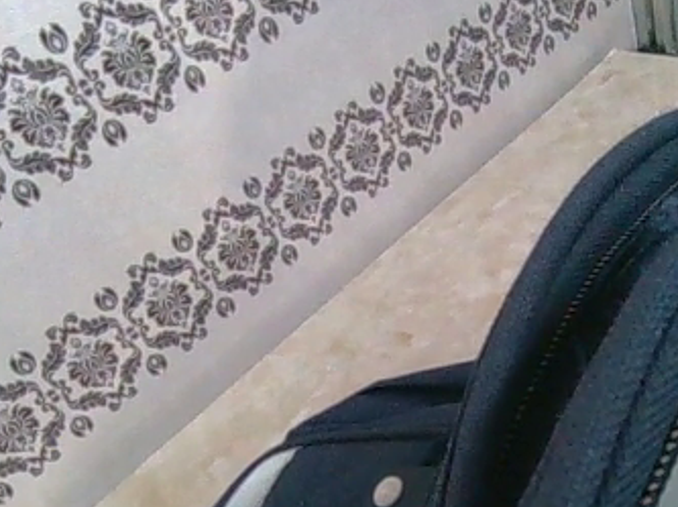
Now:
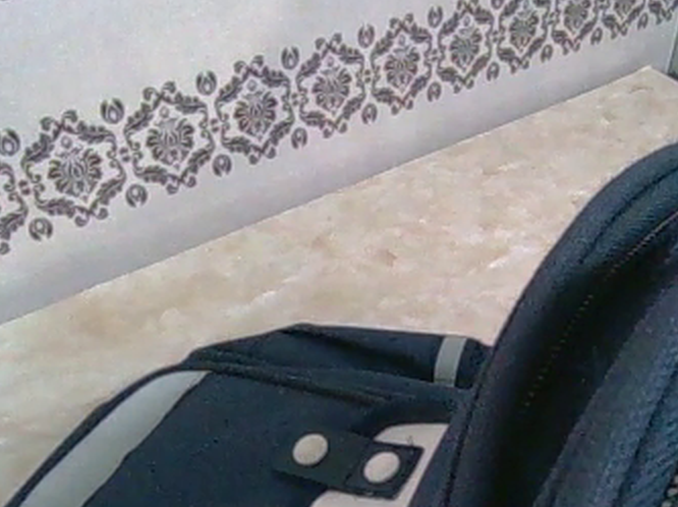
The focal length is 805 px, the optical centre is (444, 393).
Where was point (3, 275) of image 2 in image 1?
[62, 479]
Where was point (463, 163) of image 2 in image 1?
[455, 218]
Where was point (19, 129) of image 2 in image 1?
[30, 347]
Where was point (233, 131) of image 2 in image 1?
[224, 273]
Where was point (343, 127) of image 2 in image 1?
[327, 228]
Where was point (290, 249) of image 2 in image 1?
[312, 362]
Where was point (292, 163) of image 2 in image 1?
[291, 280]
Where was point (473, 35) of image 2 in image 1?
[422, 94]
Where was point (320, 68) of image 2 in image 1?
[284, 184]
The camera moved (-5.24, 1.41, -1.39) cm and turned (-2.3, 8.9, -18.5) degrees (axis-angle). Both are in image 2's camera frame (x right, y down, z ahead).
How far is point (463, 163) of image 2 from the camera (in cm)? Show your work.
In image 1: (455, 218)
Lens distortion: small
With the camera's turn undone = (455, 218) rotated by (2.3, -8.9, 18.5) degrees = (392, 176)
Disparity in x = 392 − 463 = -71 px
Pixels from centre = 392 − 444 = -52 px
Depth = (focal length × move right − pixels from centre × move ahead) ÷ disparity = (805 × (-5.24) − (-52) × (-1.39)) ÷ (-71) = (-4218.2 − 72.28) ÷ (-71) = -4290.48 ÷ (-71) = 60.4 cm
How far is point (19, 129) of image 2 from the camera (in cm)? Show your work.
In image 1: (30, 347)
Lens distortion: small
With the camera's turn undone = (30, 347) rotated by (2.3, -8.9, 18.5) degrees = (-98, 145)
Disparity in x = -98 − 19 = -117 px
Pixels from centre = -98 − 444 = -542 px
Depth = (focal length × move right − pixels from centre × move ahead) ÷ disparity = (805 × (-5.24) − (-542) × (-1.39)) ÷ (-117) = (-4218.2 − 753.38) ÷ (-117) = -4971.58 ÷ (-117) = 42.5 cm
